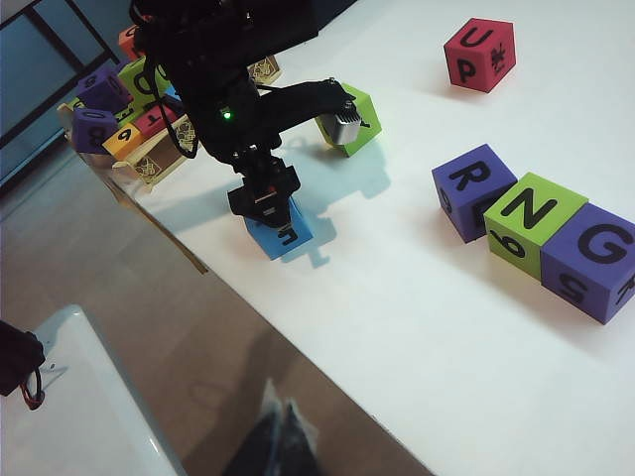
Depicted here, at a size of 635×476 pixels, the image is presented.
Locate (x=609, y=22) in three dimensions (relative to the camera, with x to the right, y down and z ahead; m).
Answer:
(0.305, -0.228, 0.479)

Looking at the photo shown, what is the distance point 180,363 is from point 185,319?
15.6 centimetres

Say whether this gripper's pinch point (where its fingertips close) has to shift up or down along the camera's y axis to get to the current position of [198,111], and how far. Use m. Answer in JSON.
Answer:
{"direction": "up", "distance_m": 0.130}

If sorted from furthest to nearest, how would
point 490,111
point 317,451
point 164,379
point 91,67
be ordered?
point 91,67
point 164,379
point 317,451
point 490,111

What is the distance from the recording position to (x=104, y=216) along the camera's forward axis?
2101 millimetres

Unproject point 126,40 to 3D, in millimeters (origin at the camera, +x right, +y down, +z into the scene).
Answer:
(-310, -309, 715)

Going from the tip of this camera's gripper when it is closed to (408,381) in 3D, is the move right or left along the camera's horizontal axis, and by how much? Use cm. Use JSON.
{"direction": "right", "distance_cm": 7.3}

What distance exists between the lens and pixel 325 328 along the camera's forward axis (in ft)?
1.288

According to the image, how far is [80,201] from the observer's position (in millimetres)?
2261

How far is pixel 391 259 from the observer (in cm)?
40.9

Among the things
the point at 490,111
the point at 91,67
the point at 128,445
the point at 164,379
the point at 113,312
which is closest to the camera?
the point at 128,445

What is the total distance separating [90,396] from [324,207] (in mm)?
305

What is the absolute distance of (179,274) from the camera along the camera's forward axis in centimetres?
166.5

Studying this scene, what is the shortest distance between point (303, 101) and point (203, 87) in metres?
0.079

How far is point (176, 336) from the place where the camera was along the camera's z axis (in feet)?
4.879

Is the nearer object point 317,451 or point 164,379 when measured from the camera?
point 317,451

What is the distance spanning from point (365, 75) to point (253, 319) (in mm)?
976

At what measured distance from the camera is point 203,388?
52.28 inches

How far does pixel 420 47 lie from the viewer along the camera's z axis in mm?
586

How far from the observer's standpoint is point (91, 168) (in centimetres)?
67.4

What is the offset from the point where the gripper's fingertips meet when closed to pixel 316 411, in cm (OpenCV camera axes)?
(-1.0, 41.0, 106.0)

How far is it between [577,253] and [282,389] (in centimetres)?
105.5

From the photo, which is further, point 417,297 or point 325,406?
point 325,406

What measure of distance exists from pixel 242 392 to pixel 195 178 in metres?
0.843

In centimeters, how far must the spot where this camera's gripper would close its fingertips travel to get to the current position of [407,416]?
25.6

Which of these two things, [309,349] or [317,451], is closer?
[309,349]

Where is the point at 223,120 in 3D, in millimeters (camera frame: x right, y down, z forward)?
(-76, -88, 343)
